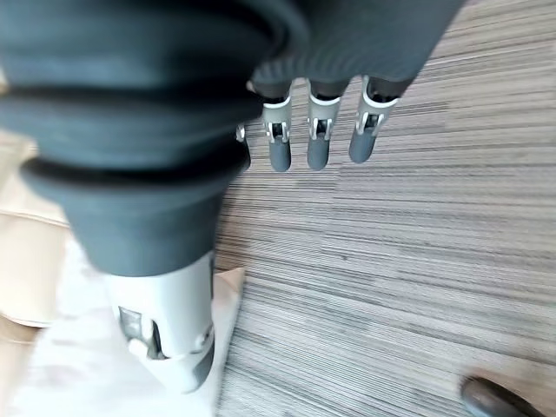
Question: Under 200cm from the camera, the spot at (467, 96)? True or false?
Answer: true

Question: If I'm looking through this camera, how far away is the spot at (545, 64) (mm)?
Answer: 572mm from the camera.

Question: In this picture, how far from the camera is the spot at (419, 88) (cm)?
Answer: 68.4cm or so.

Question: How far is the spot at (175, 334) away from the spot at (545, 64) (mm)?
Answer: ~875mm

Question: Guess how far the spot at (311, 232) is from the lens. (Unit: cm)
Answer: Around 69.7cm.

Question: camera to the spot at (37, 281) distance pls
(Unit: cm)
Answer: It's about 51.2cm away.

